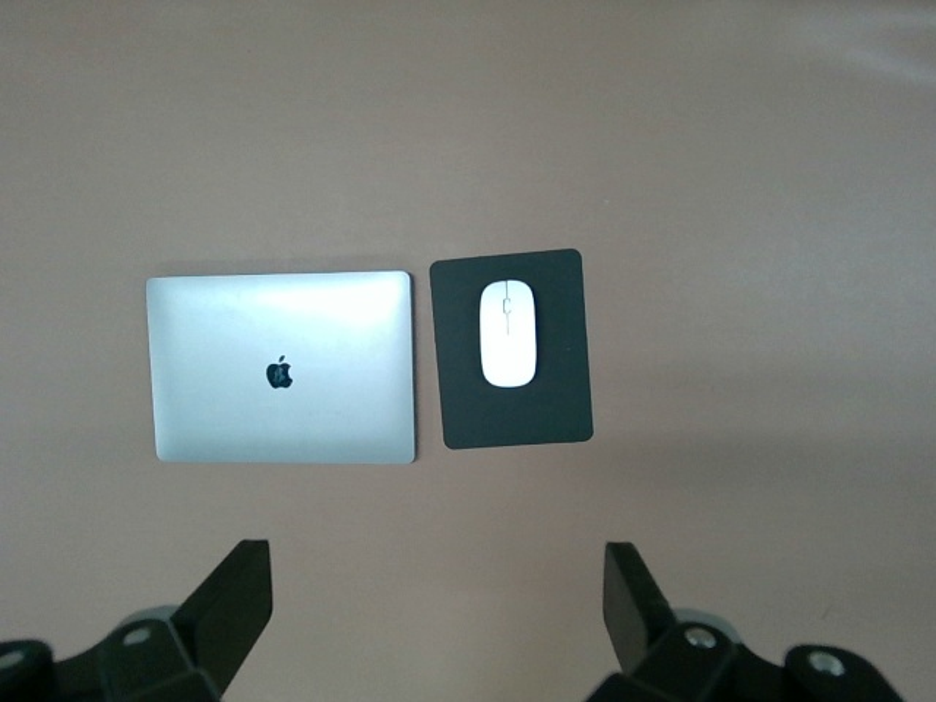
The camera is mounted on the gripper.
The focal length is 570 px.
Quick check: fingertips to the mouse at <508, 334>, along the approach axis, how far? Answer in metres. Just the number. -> 0.442
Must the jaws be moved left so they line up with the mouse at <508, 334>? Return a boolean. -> False
